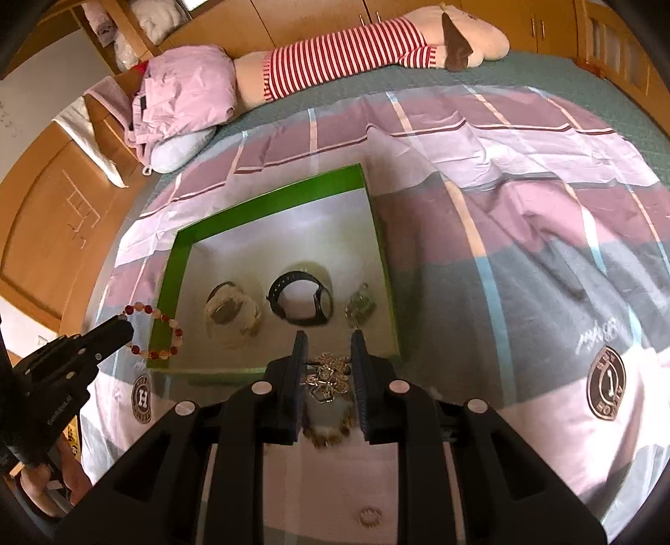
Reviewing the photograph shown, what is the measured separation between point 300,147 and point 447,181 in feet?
1.001

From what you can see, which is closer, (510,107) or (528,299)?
(528,299)

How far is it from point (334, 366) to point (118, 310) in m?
0.557

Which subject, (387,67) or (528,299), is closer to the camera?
(528,299)

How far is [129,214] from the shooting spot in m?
0.614

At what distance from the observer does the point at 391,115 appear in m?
0.428

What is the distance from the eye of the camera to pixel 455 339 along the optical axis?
21.4 cm

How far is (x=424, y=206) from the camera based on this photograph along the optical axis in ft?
0.971

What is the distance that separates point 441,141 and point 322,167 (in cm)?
20.4

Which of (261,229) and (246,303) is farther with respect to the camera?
(261,229)

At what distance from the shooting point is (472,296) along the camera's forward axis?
0.745 ft

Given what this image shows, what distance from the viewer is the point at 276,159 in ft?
1.532

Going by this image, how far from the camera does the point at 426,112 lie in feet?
1.316

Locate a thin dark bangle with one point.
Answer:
[226,310]

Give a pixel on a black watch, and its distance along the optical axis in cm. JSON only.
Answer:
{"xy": [300, 302], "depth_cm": 28.6}

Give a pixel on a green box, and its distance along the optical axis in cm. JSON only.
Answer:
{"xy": [167, 273], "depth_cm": 29.5}

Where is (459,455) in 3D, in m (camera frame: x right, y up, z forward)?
(0.037, -0.053, 0.054)

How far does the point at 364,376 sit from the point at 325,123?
53.4 cm

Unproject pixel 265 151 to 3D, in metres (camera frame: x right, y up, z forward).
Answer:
(-0.139, 0.259, 0.492)

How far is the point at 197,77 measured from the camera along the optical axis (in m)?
0.516
